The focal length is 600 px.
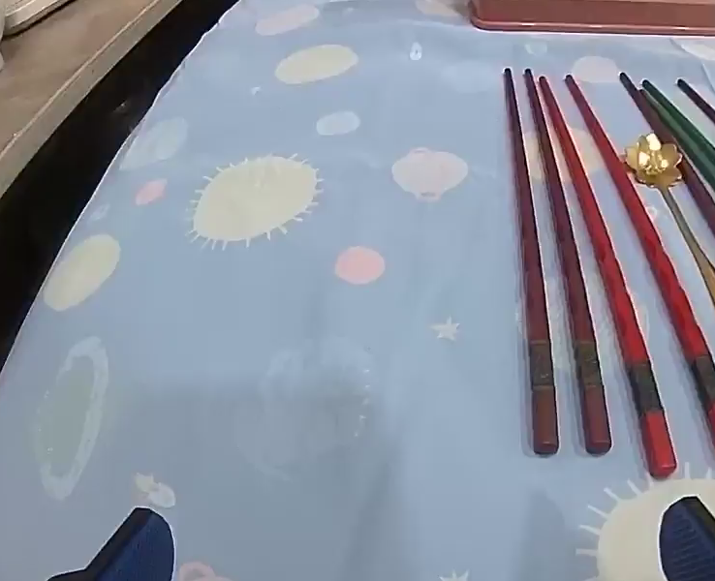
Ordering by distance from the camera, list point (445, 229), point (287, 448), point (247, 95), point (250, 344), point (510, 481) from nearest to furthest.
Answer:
1. point (510, 481)
2. point (287, 448)
3. point (250, 344)
4. point (445, 229)
5. point (247, 95)

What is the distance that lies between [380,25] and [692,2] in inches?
8.74

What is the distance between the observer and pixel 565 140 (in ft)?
0.883

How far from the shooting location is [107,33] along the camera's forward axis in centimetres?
40.1

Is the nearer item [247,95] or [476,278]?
[476,278]

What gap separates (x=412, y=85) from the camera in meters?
0.329

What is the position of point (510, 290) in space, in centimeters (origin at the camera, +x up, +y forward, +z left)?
(0.1, 21.4, -5.6)

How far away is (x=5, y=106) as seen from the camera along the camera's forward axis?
350 mm

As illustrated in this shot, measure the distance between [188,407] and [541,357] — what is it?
124 mm

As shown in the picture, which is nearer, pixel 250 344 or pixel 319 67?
pixel 250 344

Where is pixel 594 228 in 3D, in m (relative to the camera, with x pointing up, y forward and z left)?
(0.026, 0.226, -0.095)

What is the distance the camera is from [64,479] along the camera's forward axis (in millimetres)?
193

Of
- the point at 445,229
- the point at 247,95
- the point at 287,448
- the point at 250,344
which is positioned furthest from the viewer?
the point at 247,95

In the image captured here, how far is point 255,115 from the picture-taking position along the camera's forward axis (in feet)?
1.102

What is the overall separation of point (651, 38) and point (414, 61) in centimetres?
16.2

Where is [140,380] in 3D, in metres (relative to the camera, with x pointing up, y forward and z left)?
(-0.033, 0.217, 0.084)

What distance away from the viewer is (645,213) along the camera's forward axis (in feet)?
0.744

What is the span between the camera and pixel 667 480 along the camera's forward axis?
153mm

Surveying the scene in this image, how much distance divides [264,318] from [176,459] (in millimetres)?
64

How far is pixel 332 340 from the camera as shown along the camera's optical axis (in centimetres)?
21.2

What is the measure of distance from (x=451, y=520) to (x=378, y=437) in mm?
37

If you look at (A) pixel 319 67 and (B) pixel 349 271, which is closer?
(B) pixel 349 271

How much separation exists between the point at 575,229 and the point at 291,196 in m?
0.129
